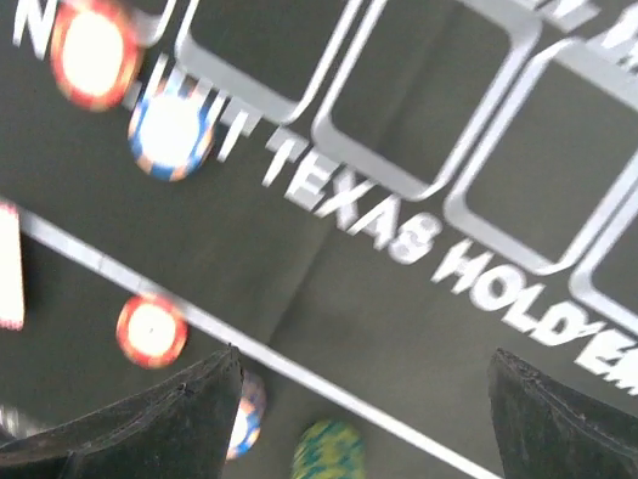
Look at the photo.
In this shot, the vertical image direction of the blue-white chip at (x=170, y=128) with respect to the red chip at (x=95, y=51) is down.
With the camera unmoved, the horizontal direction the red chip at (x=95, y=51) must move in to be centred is right.
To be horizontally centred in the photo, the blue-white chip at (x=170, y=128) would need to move right.
